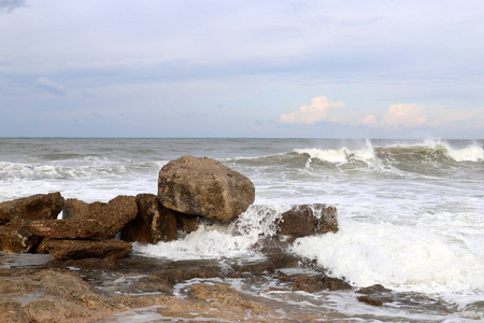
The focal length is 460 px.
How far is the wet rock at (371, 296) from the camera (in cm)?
465.6
